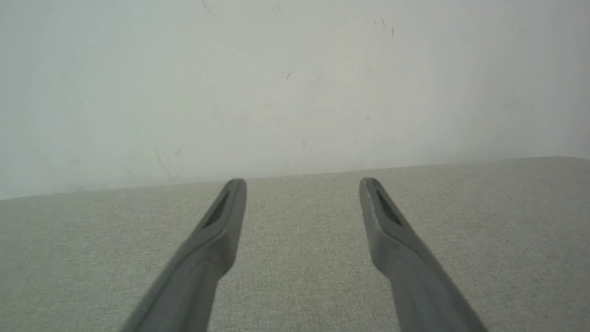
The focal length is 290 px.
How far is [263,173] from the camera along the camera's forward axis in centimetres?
57.7

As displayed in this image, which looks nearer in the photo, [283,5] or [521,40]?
[283,5]

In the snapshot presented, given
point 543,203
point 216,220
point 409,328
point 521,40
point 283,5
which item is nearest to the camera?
point 409,328

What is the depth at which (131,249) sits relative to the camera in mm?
297

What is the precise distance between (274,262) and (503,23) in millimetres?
580

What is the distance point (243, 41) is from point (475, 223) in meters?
0.403

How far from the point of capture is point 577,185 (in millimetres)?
353

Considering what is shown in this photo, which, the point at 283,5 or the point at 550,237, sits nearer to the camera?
the point at 550,237

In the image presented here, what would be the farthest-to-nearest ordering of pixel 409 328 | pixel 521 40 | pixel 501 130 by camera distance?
1. pixel 501 130
2. pixel 521 40
3. pixel 409 328

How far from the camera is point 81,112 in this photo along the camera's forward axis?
0.475m

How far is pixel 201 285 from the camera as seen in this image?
0.071 m

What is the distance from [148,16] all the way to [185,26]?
5.2 cm

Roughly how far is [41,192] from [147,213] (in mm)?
334

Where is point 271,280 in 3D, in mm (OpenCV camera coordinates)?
(-19, 95, 249)

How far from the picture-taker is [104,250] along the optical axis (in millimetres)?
300

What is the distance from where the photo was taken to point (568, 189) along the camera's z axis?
1.125ft

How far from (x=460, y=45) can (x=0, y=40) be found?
28.88 inches

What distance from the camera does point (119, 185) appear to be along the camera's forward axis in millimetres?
550

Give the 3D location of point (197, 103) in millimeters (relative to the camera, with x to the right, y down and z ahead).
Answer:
(-163, -105, 493)

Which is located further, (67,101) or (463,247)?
(67,101)

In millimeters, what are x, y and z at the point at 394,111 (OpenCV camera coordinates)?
(193, -105, 552)

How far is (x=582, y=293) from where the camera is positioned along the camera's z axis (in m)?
0.218

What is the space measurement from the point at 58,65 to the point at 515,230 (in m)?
0.634
